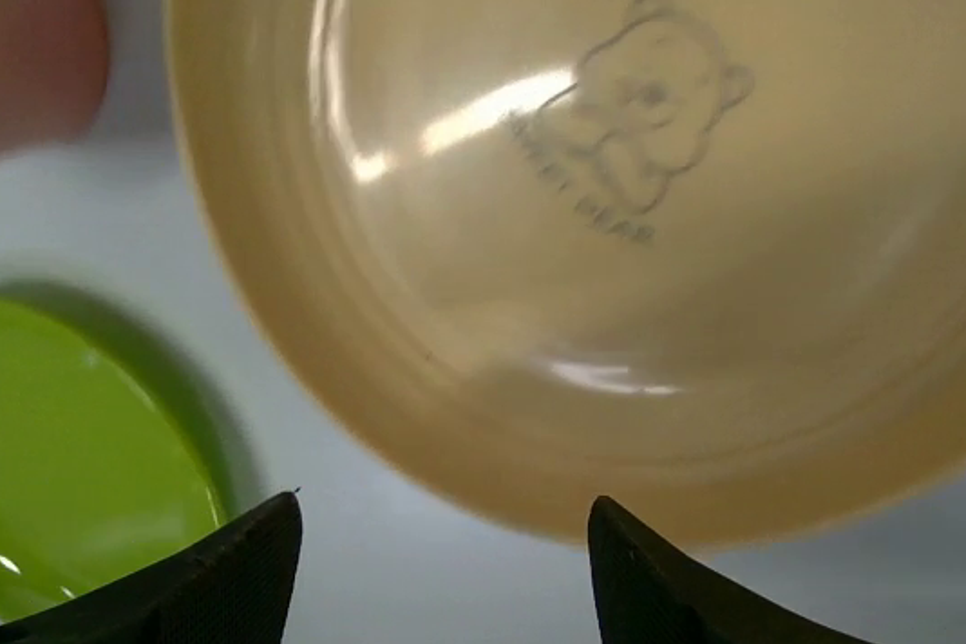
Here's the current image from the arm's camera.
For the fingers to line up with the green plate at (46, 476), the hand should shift 15.3 cm to the left.
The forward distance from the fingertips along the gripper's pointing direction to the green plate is 7.1 cm.
